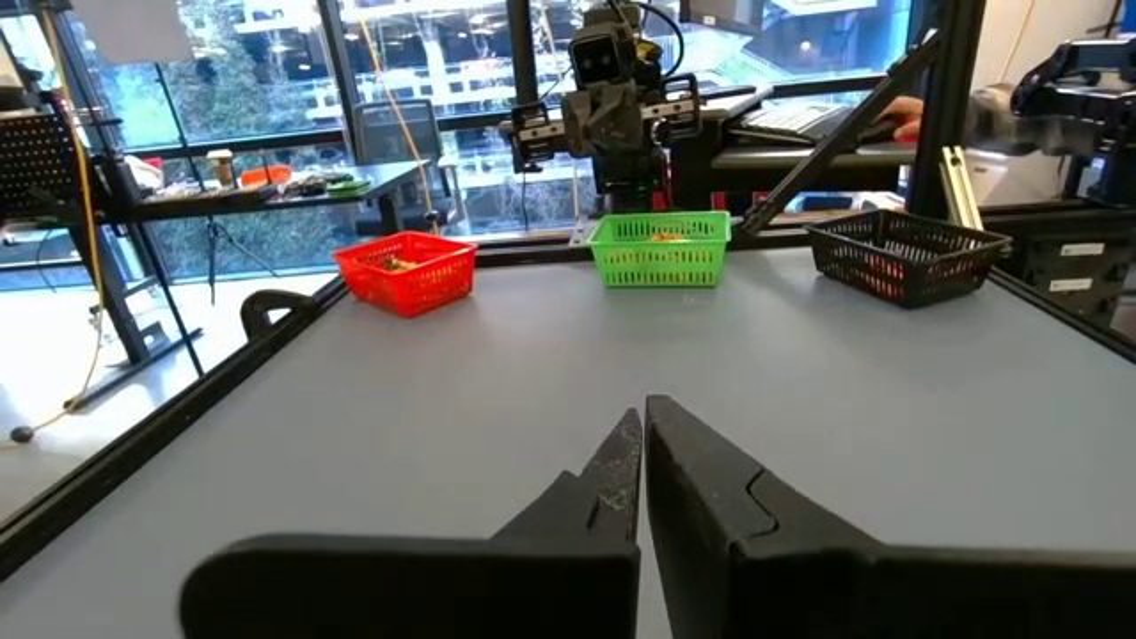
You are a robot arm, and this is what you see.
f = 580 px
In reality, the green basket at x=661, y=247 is 14.2 cm wide.
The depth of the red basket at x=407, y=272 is 61.0 cm.
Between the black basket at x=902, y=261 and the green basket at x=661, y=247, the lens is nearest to the black basket.
